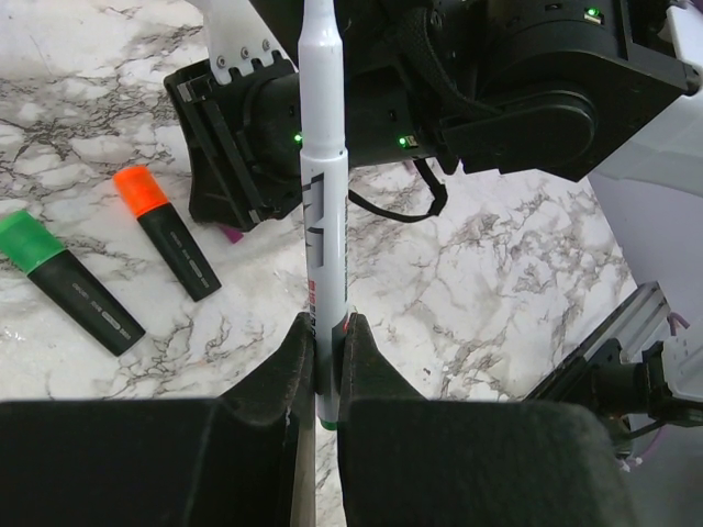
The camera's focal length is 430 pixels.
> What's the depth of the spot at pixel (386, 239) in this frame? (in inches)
Roughly 17.6 inches from the viewpoint.
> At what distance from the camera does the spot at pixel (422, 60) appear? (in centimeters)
Roughly 16.5 centimeters.
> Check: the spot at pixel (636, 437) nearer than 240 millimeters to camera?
nope
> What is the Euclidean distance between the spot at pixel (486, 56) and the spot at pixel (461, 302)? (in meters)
approx 0.345 meters
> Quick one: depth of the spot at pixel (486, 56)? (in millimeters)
It's roughly 170 millimeters from the lens.
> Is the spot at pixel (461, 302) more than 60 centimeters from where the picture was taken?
nope
